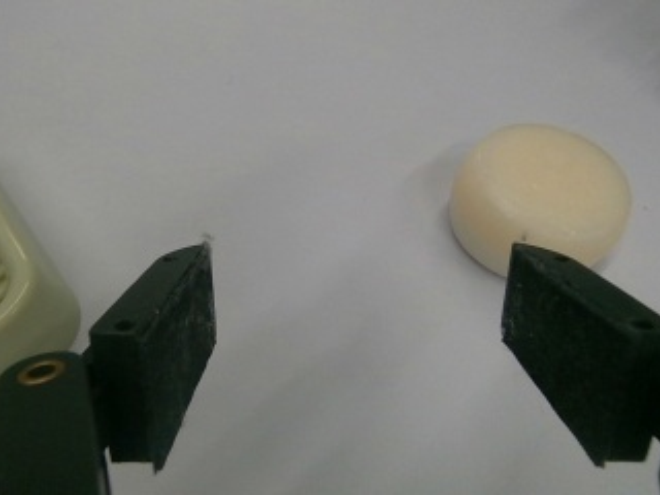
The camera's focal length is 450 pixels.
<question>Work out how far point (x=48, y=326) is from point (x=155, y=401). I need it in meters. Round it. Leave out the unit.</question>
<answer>0.10</answer>
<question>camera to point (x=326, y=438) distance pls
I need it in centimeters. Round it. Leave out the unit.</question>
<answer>15</answer>
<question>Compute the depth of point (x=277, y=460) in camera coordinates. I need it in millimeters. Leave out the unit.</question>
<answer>145</answer>
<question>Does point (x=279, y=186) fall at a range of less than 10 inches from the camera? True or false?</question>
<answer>True</answer>
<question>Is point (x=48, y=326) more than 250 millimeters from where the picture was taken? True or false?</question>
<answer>False</answer>
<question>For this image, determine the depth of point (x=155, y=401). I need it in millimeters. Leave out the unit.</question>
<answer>69</answer>
